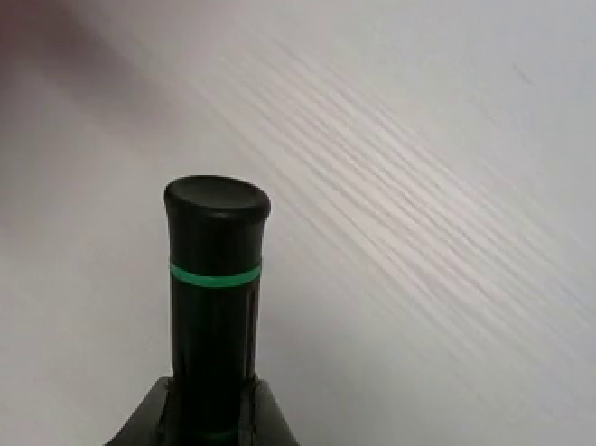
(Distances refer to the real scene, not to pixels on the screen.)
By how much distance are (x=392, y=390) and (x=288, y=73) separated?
147mm

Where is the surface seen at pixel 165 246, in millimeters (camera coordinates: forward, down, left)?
(323, 11, 61)

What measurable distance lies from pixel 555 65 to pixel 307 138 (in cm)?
10.6

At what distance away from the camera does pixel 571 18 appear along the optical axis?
31.2 centimetres

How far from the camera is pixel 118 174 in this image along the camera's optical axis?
32.8 cm

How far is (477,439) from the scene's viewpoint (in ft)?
0.99

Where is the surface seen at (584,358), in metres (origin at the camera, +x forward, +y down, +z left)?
(0.300, 0.057, -0.120)

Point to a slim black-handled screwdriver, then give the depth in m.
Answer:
(215,297), 0.121 m

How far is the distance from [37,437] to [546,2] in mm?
298

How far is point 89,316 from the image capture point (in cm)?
32.4

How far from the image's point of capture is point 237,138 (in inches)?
12.75

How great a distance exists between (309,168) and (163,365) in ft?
0.36

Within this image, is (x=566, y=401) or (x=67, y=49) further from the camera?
(x=67, y=49)

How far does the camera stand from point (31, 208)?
0.33 m

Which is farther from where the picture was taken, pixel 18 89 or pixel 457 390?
pixel 18 89

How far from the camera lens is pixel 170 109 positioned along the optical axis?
0.33 meters

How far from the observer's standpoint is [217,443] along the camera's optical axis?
0.13m
